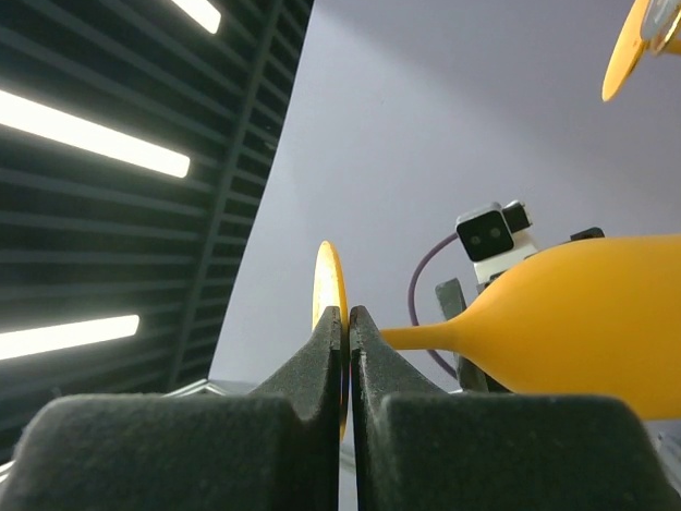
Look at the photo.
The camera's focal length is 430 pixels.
1. How far is the spot at pixel (23, 318) from where the picture was taken?
~1822 millimeters.
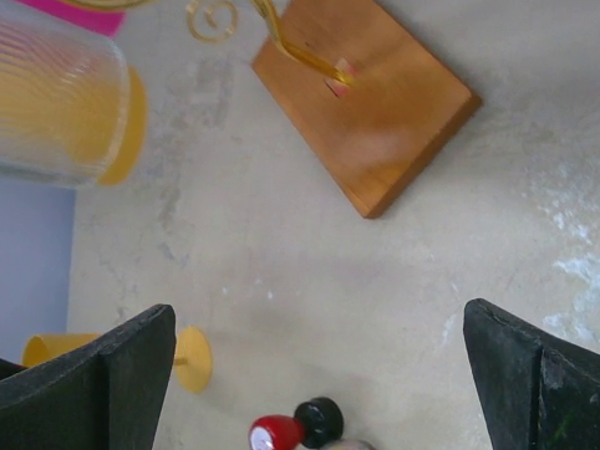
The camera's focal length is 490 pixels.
2. How far is the spot at pixel (242, 397) from where the picture was taken?
~492 millimeters.
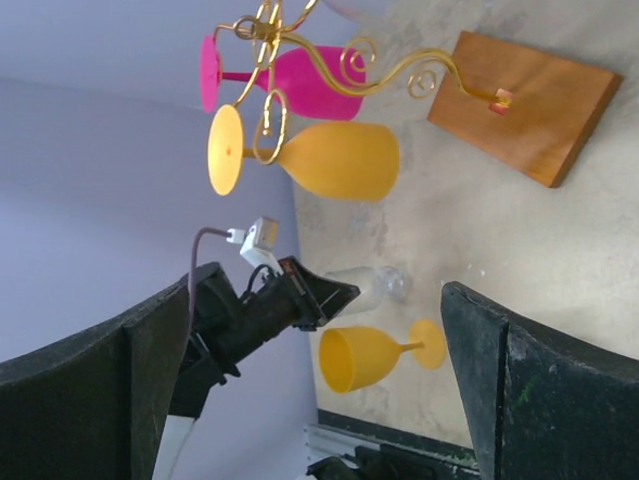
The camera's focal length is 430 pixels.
3. How far is the spot at pixel (13, 384) from where the picture was taken?
~66 millimeters.
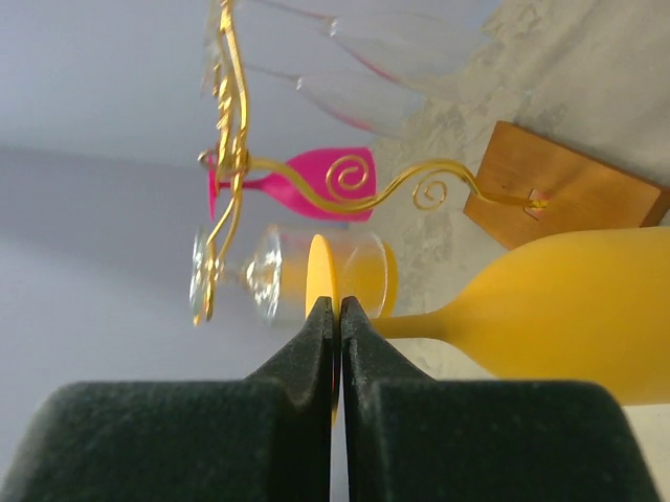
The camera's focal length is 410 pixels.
4. How far is the spot at pixel (1, 362) from where the picture was taken?
~739 millimeters.
